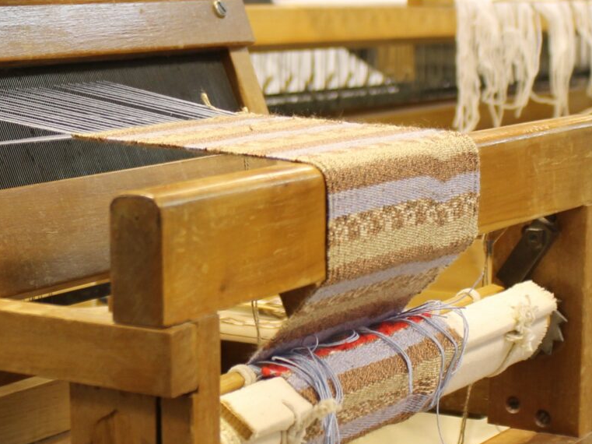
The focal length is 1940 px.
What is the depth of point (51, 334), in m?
1.290
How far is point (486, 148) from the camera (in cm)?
153.2
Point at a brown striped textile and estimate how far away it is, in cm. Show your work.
Position in the image: (366, 206)
Edge pixels: (85, 136), (459, 253)
Apparent size = √((459 − 85)² + (253 − 136)²) = 392 px
Actual size ≈ 29.4 cm
Depth = focal length × actual size ÷ apparent size = 1940 × 29.4 ÷ 392 = 145.5 cm
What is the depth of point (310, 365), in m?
1.439
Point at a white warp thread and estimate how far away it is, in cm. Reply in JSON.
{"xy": [569, 36], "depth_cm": 278.3}
